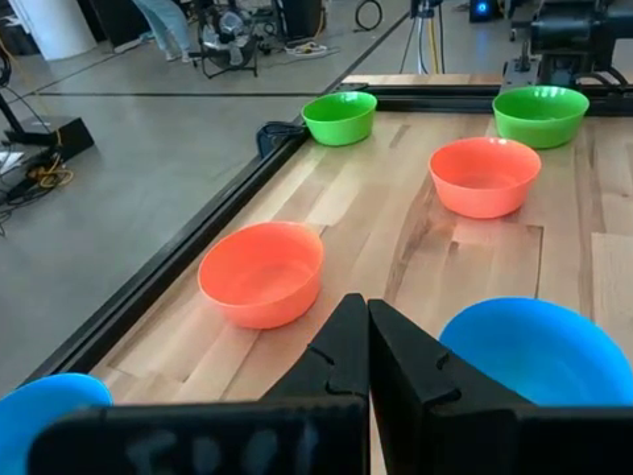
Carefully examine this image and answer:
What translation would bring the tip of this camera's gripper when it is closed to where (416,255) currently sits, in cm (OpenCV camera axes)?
(9.0, -0.2, 33.3)

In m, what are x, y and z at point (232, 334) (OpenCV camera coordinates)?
(-0.078, 0.091, 0.401)

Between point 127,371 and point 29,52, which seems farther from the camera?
point 29,52

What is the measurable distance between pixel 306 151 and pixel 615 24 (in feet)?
1.47

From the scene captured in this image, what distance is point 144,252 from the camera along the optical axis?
7.039 ft

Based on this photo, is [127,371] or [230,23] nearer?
[127,371]

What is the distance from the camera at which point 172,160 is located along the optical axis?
2.94 metres

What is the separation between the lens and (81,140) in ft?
10.72

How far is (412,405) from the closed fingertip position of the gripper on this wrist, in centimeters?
4.4

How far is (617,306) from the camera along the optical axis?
34.6 cm

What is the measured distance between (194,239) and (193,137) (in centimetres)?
285.1

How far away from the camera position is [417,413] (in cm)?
6.3

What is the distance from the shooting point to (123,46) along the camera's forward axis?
5.39 meters

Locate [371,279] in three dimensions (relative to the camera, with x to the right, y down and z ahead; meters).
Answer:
(0.055, 0.042, 0.425)

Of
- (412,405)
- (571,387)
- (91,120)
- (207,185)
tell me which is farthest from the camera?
(91,120)

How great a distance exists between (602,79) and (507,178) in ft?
0.94

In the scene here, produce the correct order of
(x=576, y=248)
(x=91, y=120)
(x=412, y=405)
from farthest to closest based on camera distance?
(x=91, y=120) → (x=576, y=248) → (x=412, y=405)

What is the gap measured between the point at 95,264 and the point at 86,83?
336.9 cm

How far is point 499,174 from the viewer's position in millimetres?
515

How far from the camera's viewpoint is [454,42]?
3747 mm

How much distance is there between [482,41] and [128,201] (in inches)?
124.10

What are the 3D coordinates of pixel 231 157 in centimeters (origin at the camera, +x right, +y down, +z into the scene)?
(-55.1, -51.8, 280.5)

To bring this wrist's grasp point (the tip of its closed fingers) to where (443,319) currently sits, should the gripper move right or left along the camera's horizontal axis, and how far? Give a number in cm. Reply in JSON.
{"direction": "right", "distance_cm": 9.8}

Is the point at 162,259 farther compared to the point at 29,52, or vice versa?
the point at 29,52

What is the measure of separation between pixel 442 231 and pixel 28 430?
412 millimetres

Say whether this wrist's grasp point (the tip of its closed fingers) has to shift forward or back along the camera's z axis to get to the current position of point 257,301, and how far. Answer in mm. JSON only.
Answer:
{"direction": "forward", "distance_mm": 318}

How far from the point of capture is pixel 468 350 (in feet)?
1.04
